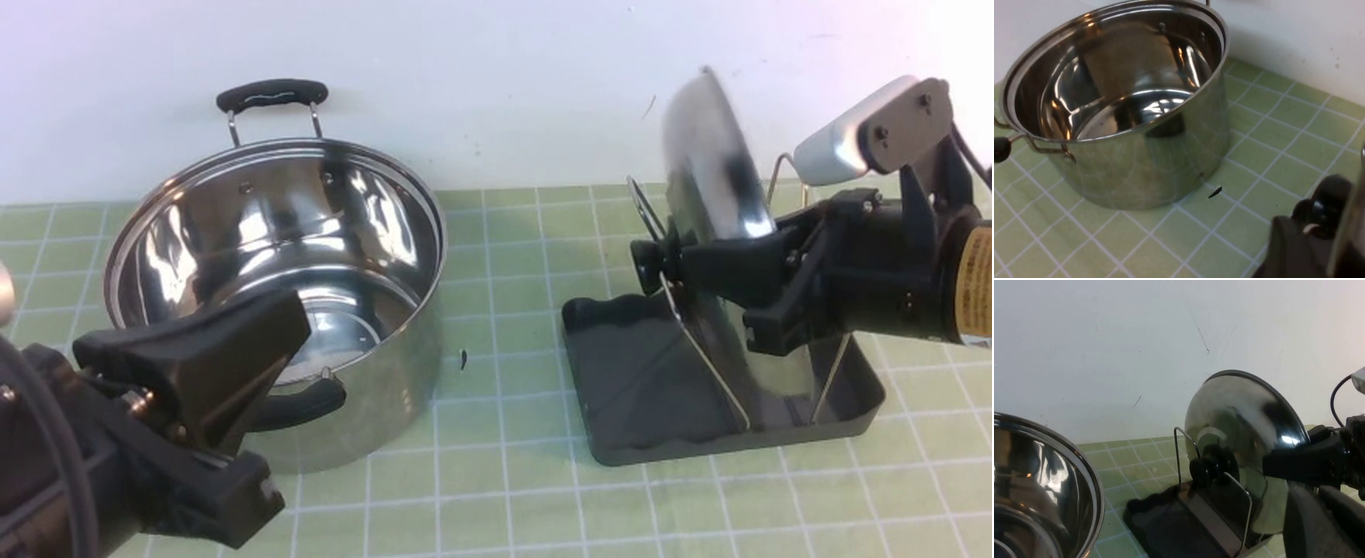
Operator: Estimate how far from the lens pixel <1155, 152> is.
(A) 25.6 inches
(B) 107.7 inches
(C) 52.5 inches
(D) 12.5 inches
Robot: D
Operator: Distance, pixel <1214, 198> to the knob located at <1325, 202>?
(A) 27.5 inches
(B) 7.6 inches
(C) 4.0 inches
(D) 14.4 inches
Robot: B
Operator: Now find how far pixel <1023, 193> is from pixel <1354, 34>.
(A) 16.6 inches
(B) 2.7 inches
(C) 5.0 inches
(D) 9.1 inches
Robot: A
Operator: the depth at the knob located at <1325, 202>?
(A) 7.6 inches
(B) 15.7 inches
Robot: A
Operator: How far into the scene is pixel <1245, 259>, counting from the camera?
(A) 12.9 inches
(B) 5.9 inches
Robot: A
